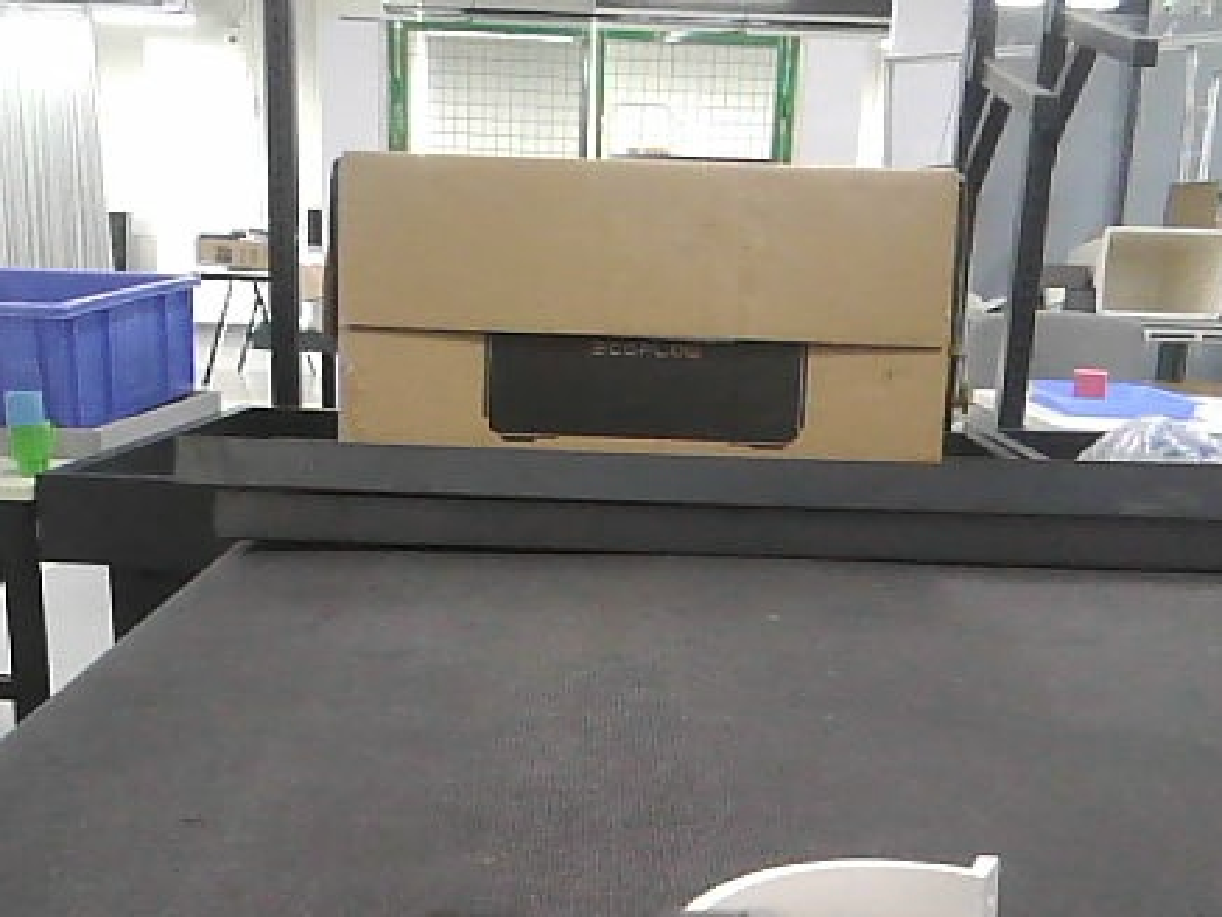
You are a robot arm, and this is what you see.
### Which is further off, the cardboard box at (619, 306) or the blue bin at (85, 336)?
blue bin

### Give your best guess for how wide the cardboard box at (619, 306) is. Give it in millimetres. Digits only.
208

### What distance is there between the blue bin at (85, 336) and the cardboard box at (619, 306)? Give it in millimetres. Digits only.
901

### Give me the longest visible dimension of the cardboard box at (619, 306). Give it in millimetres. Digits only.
471

